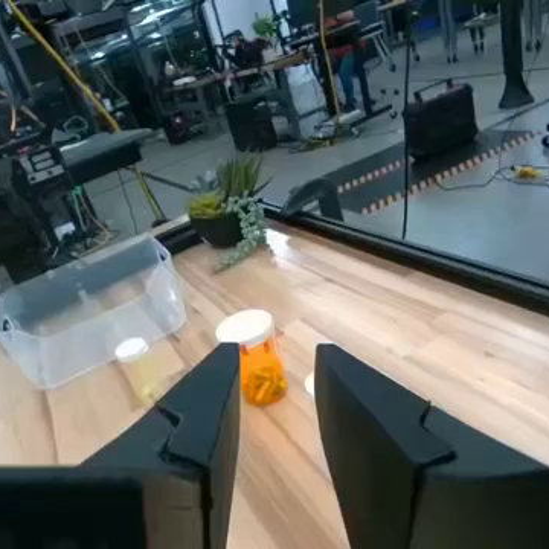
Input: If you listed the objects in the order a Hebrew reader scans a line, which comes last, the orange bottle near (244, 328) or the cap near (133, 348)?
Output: the cap
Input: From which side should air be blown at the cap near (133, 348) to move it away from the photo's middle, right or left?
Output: right
